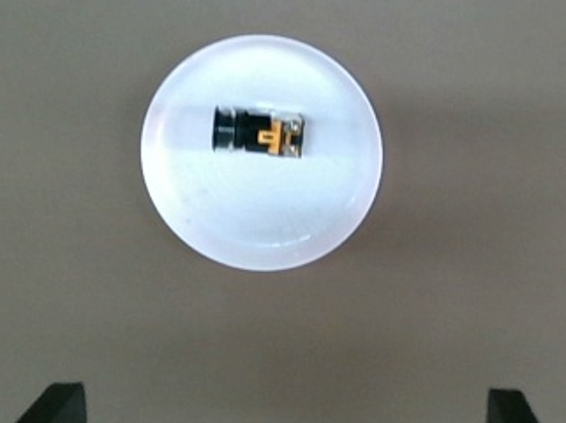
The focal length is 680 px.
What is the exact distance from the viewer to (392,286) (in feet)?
1.853

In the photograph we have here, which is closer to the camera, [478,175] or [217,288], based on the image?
[478,175]

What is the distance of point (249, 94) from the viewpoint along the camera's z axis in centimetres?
51.9

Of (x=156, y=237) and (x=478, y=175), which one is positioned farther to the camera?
(x=156, y=237)

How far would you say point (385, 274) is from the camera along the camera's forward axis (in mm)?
562

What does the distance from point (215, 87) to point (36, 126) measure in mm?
148

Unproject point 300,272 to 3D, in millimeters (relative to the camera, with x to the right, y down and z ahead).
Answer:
(15, 49, 567)

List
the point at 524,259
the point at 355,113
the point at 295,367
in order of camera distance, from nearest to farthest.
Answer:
the point at 355,113 < the point at 524,259 < the point at 295,367

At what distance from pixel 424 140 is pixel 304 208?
0.109 m

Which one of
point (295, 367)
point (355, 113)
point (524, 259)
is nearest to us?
point (355, 113)

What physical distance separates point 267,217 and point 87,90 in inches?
6.73

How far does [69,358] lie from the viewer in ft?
1.983

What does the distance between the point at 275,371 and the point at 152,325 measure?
0.364 feet

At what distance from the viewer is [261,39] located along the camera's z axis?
19.78 inches

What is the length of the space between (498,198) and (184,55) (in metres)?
0.271

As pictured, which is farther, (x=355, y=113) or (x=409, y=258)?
(x=409, y=258)

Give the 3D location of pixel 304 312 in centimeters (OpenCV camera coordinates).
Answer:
(1.9, 8.4, 57.7)

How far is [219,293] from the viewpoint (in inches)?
22.75

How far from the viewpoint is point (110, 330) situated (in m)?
0.594

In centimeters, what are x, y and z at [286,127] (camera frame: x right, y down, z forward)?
(0.3, -6.4, 51.7)

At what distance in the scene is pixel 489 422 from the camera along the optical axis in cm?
14.9

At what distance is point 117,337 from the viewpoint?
1.955ft

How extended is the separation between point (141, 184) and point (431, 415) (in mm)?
314
